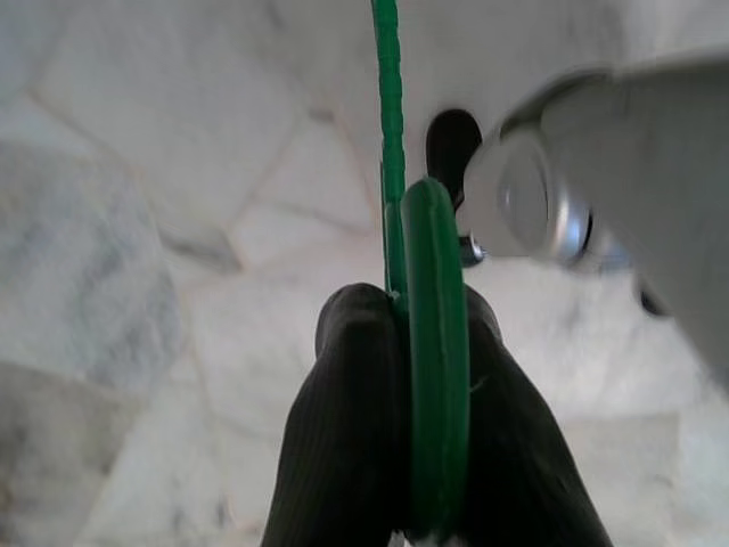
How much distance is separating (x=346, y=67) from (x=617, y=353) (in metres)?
0.53

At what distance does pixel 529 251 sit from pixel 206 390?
54.7 cm

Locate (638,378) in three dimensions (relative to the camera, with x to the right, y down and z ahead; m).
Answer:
(0.379, 0.150, 0.641)

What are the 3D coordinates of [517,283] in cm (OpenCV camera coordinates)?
(20.2, 1.5, 62.1)

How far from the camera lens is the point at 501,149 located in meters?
0.28

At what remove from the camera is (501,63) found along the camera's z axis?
1.814 ft

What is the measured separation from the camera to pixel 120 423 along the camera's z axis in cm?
69.1

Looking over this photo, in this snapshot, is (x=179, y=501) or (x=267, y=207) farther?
(x=179, y=501)

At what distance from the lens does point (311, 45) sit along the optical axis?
0.56m

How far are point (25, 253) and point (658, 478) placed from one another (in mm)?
968

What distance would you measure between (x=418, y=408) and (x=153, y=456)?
30.29 inches

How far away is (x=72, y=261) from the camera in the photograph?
2.119ft

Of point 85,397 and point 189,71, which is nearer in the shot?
point 189,71

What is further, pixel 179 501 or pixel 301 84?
pixel 179 501

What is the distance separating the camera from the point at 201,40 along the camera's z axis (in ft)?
1.87

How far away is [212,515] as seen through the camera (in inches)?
28.06

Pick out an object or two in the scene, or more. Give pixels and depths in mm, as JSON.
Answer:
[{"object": "marble floor", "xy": [136, 229], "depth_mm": 631}]

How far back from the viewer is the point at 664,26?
543 millimetres
